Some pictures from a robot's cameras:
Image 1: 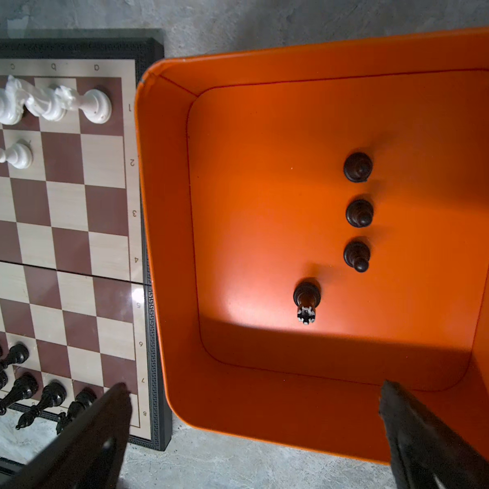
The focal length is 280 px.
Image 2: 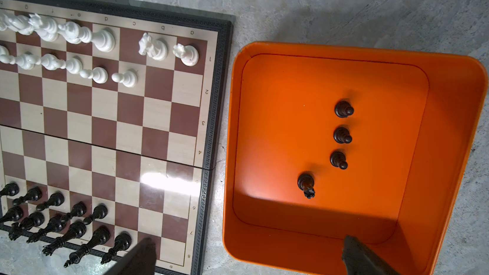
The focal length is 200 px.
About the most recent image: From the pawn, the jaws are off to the right as seen in the photo.
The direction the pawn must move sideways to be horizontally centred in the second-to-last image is left.
